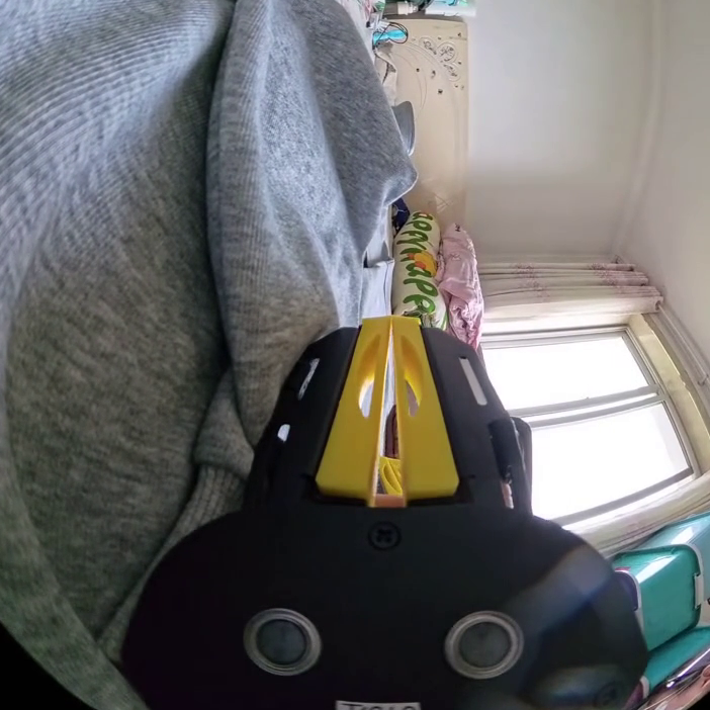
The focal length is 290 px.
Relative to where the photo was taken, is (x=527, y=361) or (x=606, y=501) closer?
(x=606, y=501)

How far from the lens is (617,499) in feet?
4.087

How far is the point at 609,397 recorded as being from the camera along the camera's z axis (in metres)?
1.656

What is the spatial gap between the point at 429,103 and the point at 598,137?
5.253ft

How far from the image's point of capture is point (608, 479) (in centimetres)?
136.0

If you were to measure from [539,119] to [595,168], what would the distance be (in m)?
0.766

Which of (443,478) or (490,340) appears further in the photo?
(490,340)

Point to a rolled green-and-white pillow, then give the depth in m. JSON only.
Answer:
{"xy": [418, 268], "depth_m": 1.570}

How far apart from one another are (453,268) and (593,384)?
1.536 m

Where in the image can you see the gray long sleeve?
(156, 224)

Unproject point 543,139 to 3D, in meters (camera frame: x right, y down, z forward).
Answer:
(1.542, -1.762, 1.569)

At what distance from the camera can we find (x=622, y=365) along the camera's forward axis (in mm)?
1787

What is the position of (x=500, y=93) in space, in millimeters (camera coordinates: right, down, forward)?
(1066, -1974, 1379)

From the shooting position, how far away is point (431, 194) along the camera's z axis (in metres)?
2.099

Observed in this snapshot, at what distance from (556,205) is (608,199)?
0.648m

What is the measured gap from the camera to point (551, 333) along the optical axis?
82.92 inches

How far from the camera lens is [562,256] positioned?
2.301 m

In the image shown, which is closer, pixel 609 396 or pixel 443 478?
pixel 443 478

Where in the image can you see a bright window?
(590, 416)

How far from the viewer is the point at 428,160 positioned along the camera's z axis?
1.864 meters
